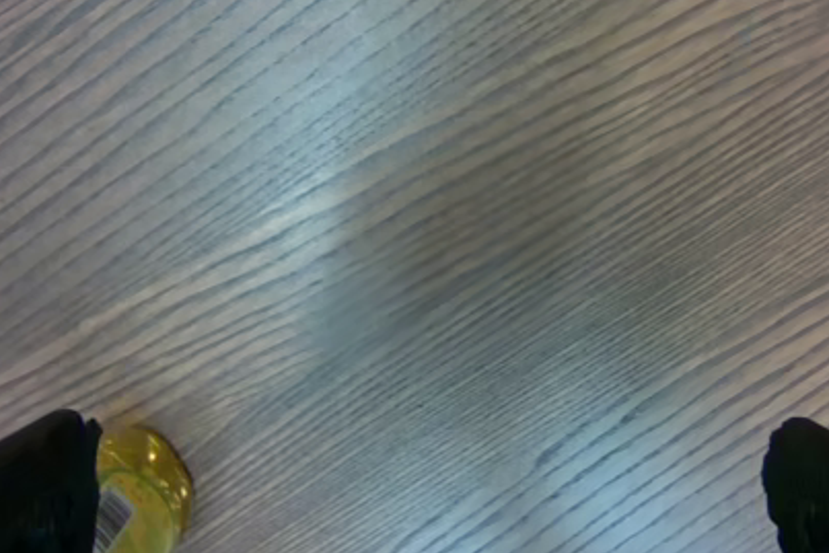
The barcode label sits 0.223 m from the gripper's fingertips.
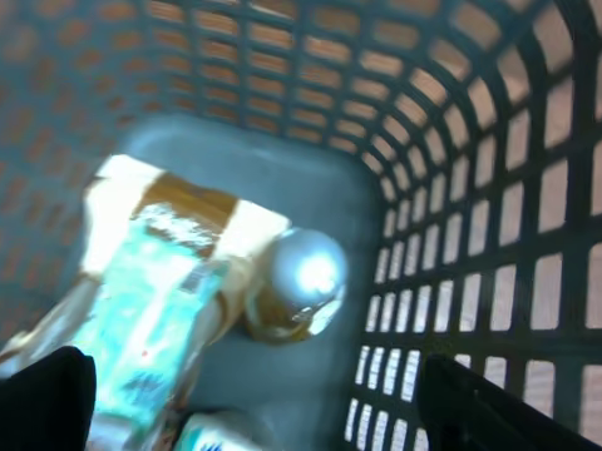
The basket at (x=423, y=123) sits 0.214 m from the gripper's fingertips.
